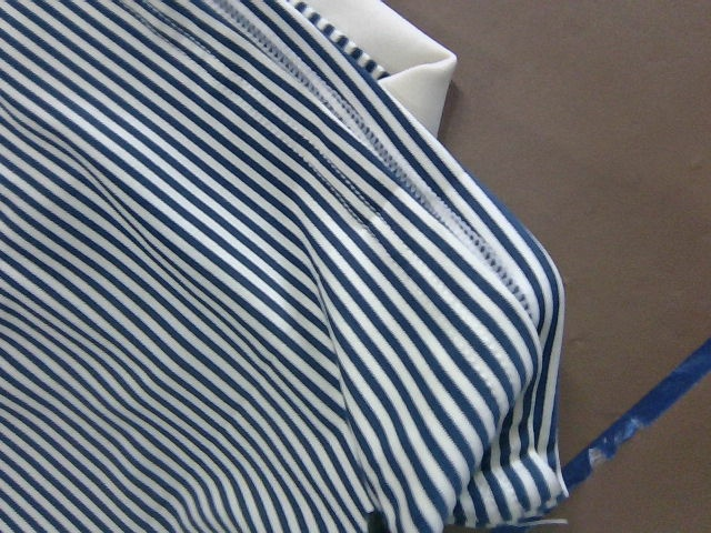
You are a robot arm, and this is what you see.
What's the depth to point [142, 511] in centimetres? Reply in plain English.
About 22.2cm.

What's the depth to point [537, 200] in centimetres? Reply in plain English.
About 19.7cm.

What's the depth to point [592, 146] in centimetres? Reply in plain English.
About 19.5cm.

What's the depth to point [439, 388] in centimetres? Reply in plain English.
About 15.8cm.

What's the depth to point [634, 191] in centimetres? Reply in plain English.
About 19.5cm.

